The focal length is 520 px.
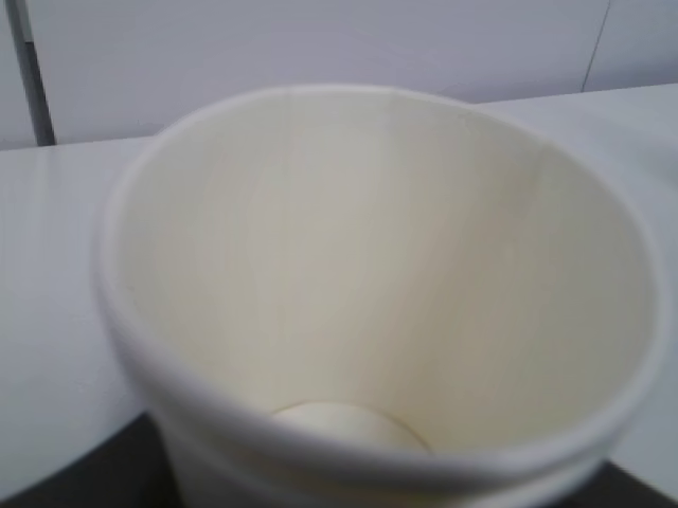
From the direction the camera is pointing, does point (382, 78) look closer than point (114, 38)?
No

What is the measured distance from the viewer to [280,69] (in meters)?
0.30

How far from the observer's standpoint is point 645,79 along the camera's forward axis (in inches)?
18.45

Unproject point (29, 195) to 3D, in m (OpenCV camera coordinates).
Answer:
(-0.129, -0.017, 0.219)

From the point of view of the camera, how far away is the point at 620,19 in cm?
41.3

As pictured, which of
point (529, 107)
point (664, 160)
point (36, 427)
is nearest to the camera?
point (36, 427)

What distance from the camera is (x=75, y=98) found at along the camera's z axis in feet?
0.86

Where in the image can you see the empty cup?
(381,275)

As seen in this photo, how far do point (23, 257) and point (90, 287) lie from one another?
31 millimetres

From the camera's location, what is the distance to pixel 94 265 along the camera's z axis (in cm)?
18.2

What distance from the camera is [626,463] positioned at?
5.13 inches

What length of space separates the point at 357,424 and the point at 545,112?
0.30 meters

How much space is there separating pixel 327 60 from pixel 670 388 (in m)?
0.24

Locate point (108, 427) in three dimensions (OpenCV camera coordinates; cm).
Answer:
(-5.6, 4.6, 12.8)

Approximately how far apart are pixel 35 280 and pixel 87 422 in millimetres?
66

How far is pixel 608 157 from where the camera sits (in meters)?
0.31

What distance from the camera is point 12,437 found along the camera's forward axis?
0.12 meters

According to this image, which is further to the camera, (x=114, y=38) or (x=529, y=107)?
(x=529, y=107)
